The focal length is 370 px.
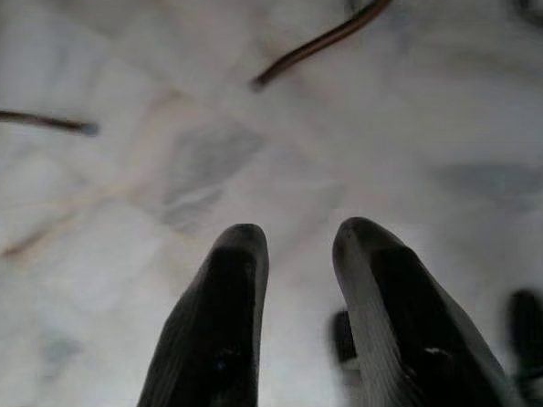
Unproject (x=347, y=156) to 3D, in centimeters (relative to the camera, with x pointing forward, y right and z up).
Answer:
(79.4, 16.3, 10.0)

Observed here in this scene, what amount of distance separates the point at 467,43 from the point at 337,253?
91.9cm

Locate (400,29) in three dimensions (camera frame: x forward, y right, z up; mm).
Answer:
(826, 289, 390)

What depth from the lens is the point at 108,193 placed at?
31.55 inches

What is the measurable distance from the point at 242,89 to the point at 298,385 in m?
0.599

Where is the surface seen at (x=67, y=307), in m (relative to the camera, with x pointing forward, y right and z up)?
(0.789, -0.440, -0.226)

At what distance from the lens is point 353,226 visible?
0.317ft

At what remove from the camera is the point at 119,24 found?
0.848 meters

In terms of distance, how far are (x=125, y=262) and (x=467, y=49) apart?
0.888 meters

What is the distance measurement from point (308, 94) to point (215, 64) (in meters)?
0.212

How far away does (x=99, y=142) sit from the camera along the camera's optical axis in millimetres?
818

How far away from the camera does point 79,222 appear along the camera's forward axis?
0.803 m

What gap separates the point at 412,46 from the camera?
82.5 cm

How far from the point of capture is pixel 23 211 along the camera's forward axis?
826 millimetres

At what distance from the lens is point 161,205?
782 millimetres

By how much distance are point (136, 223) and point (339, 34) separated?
1.815ft

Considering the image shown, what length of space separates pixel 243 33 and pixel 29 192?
0.595 m

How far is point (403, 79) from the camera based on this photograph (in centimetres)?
81.8
